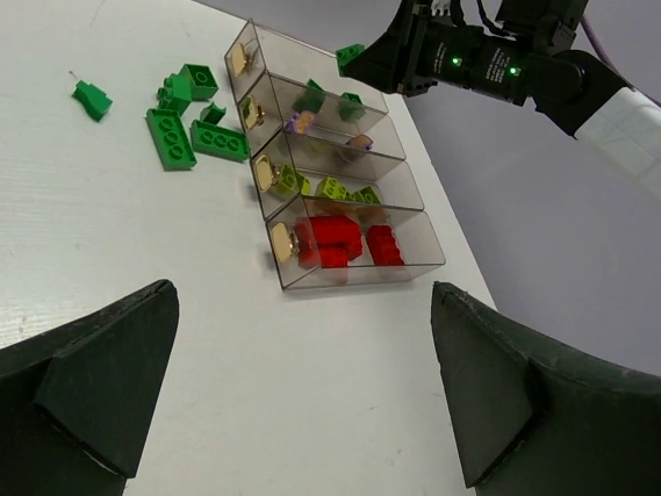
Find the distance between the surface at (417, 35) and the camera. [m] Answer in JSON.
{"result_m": 0.461}

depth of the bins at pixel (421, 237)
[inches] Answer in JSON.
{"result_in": 24.1}

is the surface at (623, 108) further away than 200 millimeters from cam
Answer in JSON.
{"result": true}

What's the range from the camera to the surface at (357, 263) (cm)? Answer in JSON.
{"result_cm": 56.9}

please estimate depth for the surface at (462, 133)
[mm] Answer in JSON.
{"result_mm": 841}

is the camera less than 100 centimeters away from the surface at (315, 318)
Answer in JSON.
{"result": true}

